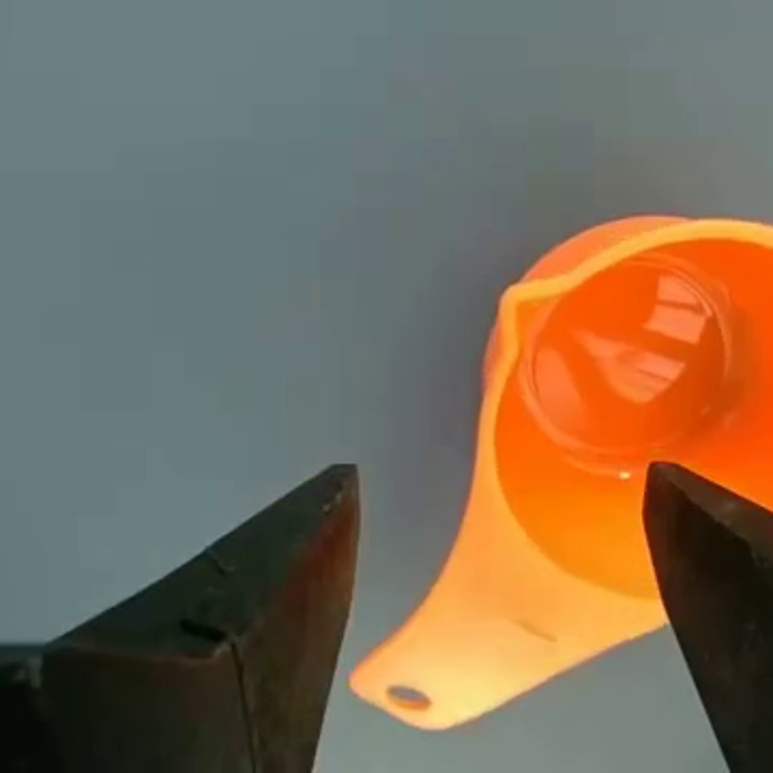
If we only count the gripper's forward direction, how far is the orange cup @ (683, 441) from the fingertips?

Approximately 72 millimeters.

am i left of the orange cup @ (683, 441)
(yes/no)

Yes.

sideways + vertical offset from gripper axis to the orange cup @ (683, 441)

51 millimeters to the right; 22 millimeters down.

